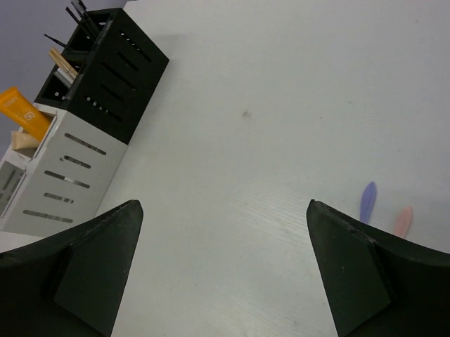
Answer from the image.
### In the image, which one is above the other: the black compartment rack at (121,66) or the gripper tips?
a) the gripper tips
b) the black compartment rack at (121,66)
b)

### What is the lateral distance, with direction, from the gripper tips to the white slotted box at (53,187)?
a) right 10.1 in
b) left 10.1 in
b)

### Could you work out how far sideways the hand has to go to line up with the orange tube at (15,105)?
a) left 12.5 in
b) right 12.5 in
a)

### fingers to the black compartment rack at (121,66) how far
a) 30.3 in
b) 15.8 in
b)

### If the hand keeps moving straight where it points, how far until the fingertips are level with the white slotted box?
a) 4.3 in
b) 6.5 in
b)

